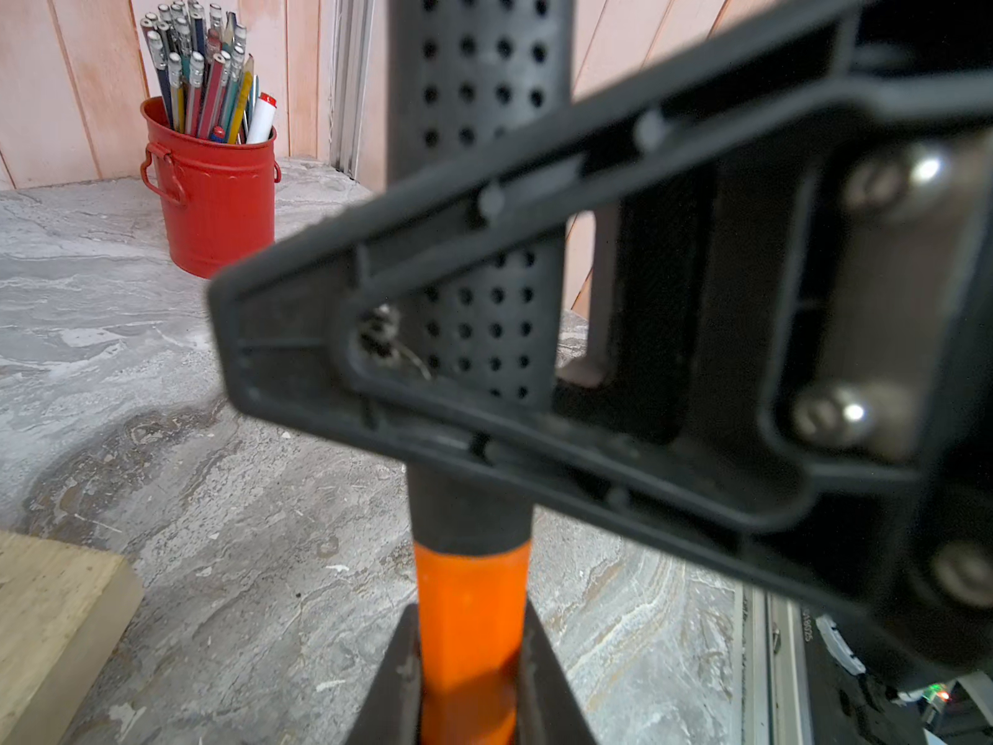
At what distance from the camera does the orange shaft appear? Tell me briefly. Close to 2.9 inches.
